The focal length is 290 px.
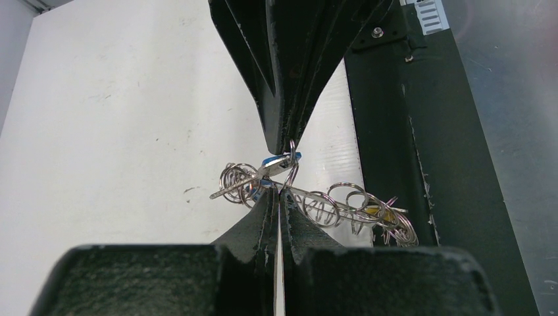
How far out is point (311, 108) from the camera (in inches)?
5.00

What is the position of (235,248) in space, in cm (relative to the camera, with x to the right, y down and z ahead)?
(-1.2, 2.3, 7.3)

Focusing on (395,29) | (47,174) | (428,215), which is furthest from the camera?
(47,174)

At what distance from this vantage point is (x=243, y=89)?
0.415 meters

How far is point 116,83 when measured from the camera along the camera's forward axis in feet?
1.673

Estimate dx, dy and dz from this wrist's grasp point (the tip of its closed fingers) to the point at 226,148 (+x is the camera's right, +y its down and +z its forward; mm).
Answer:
(-77, -35, 245)

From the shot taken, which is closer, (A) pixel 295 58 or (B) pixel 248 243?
(B) pixel 248 243

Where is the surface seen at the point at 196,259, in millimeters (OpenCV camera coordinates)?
(-10, 11, 33)

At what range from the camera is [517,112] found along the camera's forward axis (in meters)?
0.293

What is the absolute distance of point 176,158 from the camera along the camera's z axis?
16.41 inches

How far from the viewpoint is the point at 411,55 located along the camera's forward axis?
0.345 m

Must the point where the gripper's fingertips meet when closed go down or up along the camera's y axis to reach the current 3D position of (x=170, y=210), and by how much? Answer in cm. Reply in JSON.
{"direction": "down", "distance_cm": 5.1}

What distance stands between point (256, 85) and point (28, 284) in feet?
1.755

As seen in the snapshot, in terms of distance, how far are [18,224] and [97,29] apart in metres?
0.399

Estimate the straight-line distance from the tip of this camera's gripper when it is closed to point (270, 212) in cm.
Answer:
4.4

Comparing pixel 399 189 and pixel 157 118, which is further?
pixel 157 118

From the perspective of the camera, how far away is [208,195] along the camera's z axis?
1.251 ft

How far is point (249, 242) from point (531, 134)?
0.334m

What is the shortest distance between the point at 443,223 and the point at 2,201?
0.714 m

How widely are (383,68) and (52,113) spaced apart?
0.600 meters

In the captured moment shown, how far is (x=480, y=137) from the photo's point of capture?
29.7cm

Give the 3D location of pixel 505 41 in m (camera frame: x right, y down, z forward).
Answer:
(0.251, -0.135, 0.318)

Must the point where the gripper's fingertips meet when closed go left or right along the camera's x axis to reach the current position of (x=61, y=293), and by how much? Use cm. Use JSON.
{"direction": "left", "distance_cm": 2.3}

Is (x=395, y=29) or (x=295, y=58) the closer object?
(x=295, y=58)

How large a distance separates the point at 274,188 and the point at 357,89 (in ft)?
0.853

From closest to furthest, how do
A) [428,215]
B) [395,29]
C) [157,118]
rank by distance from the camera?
[428,215] → [395,29] → [157,118]

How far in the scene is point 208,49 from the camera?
0.462m
